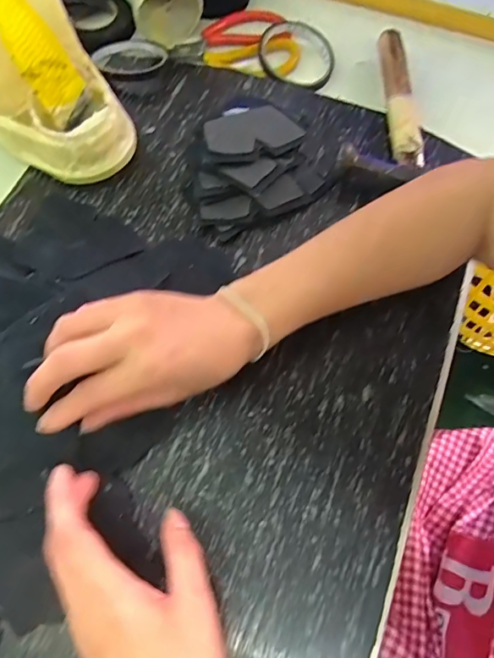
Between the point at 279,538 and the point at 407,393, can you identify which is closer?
the point at 279,538

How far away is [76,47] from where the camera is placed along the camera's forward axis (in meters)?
0.412

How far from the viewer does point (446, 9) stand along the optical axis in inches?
20.06

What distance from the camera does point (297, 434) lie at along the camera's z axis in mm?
345

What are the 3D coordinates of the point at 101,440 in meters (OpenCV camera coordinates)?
(-0.097, 0.074, 0.318)

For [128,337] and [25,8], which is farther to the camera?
[25,8]

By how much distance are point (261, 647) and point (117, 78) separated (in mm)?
498

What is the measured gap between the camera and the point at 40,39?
0.356m

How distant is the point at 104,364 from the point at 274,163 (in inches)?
9.68

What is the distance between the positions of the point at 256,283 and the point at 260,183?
12.6 centimetres

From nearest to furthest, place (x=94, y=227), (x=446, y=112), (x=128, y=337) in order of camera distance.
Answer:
(x=128, y=337), (x=94, y=227), (x=446, y=112)

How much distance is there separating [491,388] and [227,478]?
100.1 cm

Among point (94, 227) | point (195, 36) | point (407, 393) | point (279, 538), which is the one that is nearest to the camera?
point (279, 538)

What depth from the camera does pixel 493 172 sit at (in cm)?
31.8

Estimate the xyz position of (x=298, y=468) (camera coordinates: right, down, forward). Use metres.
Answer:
(0.036, 0.098, 0.335)

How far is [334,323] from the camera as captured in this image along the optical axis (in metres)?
0.372

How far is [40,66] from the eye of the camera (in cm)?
37.1

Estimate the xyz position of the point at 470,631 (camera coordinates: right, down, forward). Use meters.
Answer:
(0.182, 0.246, 0.388)

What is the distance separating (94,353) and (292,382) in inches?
6.08

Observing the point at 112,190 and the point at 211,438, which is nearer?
the point at 211,438

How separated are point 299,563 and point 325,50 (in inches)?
19.45

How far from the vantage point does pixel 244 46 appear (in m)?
0.514

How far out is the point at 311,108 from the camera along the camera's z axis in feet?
1.500
